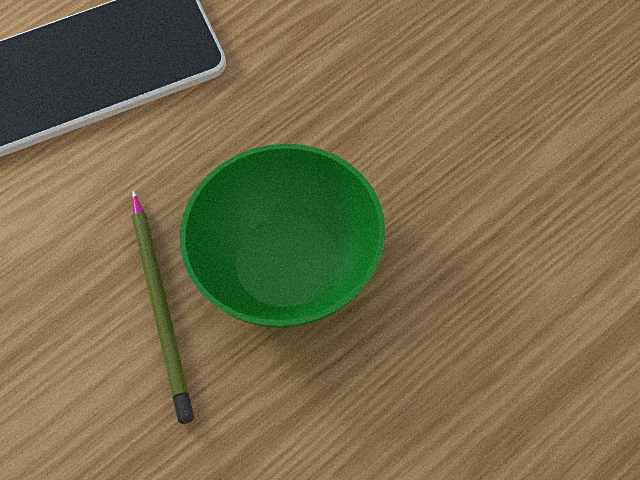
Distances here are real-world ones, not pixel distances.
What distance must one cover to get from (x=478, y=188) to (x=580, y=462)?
161mm

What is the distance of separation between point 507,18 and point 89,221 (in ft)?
0.891

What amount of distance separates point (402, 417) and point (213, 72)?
233 millimetres

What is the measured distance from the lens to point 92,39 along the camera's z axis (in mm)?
721

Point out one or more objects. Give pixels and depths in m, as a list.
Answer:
- pen (162,314): 0.636 m

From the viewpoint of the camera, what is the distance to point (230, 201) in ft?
2.146

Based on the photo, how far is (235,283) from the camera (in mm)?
644

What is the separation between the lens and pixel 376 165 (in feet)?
2.235

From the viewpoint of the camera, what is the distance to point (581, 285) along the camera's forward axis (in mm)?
641

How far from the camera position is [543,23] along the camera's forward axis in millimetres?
721

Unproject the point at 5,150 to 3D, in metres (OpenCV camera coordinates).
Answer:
(-0.178, -0.051, 0.691)

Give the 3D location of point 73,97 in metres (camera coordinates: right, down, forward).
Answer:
(-0.142, -0.082, 0.703)

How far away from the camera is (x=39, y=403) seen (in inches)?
24.60

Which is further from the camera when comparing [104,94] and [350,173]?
[104,94]

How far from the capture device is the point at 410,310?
2.097ft

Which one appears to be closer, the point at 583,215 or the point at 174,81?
the point at 583,215

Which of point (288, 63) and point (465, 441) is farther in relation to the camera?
point (288, 63)

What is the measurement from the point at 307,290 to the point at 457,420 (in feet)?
0.340
